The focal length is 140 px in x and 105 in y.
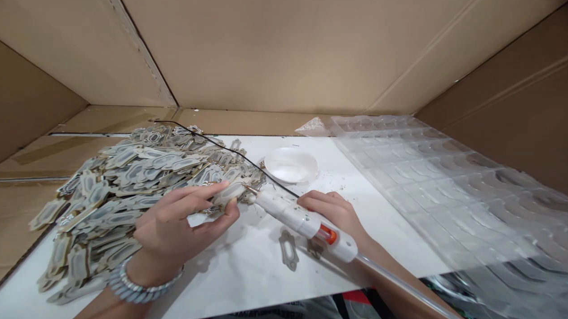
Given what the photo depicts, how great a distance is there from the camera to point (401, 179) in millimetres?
374

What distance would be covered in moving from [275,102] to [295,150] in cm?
26.7

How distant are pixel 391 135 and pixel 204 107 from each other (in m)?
0.647

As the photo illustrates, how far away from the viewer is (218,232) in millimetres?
146

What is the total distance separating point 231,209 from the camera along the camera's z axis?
6.13 inches

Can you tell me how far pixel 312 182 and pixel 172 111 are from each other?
0.507 m

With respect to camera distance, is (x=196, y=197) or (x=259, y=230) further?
(x=259, y=230)

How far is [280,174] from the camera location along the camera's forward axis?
0.299 meters

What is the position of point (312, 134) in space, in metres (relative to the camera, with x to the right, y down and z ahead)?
(0.088, -0.107, 0.457)

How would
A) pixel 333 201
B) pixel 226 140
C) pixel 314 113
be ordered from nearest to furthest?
pixel 333 201 < pixel 226 140 < pixel 314 113

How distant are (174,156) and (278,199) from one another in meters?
0.200

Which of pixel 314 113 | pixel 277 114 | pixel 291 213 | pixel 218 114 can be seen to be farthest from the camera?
pixel 314 113

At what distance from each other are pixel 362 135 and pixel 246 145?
0.357 m

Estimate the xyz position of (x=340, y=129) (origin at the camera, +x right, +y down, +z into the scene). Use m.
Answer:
(0.169, -0.120, 0.442)

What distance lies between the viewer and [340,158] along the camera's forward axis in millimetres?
407

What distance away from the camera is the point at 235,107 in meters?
0.476

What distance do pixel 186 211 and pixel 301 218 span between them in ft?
0.335

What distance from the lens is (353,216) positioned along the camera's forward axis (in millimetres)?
187

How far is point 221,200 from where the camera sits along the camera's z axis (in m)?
0.159

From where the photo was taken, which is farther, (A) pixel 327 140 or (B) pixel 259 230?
(A) pixel 327 140

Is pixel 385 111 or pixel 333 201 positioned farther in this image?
pixel 385 111

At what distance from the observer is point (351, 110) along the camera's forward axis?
582 mm

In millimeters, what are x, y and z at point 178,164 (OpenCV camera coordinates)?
(-166, 11, 205)
